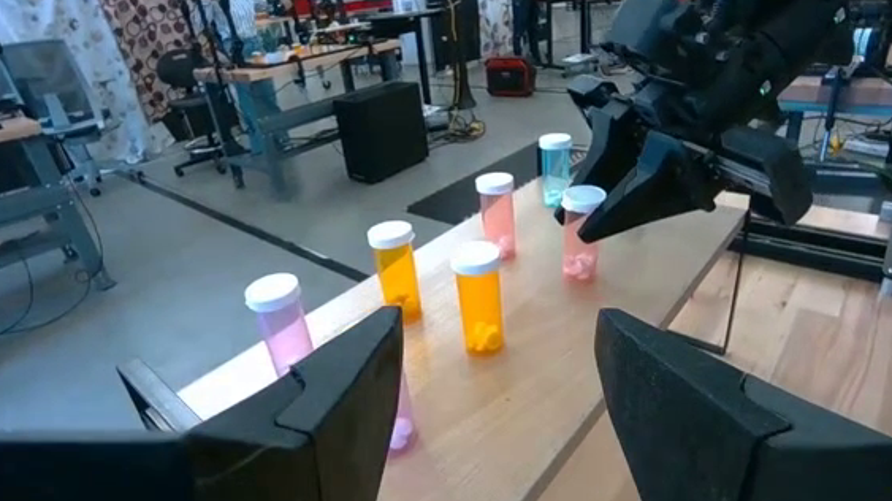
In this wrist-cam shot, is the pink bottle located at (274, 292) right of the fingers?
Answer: No.
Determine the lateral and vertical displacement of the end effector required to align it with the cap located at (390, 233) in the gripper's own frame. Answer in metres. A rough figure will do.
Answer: Shift 0.05 m to the left and 0.04 m down.
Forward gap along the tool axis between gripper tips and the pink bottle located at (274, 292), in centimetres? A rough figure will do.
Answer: About 13 cm along the axis.
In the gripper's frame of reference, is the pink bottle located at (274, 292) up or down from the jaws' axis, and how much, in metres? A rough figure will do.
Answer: Go 0.05 m down.
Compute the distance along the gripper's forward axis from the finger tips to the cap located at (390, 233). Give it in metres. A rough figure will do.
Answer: Around 0.19 m forward.
